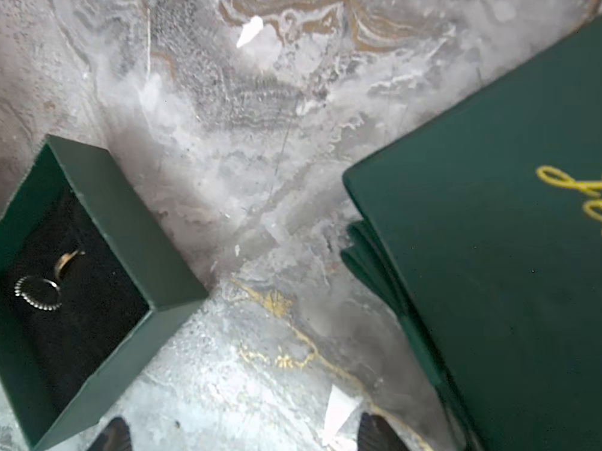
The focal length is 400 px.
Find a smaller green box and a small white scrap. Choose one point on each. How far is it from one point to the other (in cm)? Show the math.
Smaller green box: at (75, 169), depth ≈ 15.0 cm
Small white scrap: at (343, 402), depth ≈ 13.3 cm
Offset in the image plane ≈ 12.1 cm
Depth offset = 15.0 - 13.3 = 1.7 cm
Total distance = √(offset in the image plane² + depth offset²) = √(12.1² + 1.7²) = 12.2 cm
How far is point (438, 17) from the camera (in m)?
0.127
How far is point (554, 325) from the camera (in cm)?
8.1
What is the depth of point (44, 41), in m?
0.211
